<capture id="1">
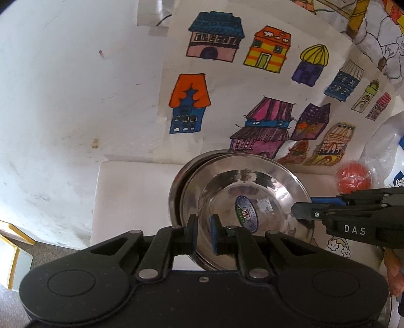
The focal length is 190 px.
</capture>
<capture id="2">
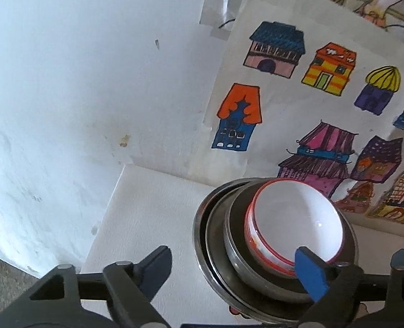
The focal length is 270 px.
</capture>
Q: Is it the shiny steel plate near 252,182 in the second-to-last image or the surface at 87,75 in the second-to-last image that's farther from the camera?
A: the shiny steel plate near 252,182 in the second-to-last image
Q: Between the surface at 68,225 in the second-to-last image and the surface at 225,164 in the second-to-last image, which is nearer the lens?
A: the surface at 225,164 in the second-to-last image
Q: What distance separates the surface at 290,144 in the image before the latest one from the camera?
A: 24.7 cm
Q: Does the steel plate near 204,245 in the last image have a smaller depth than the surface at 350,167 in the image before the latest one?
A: yes
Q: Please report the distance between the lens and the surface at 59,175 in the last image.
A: 37.2 cm
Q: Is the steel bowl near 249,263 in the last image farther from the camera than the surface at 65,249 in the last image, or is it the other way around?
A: the surface at 65,249 in the last image
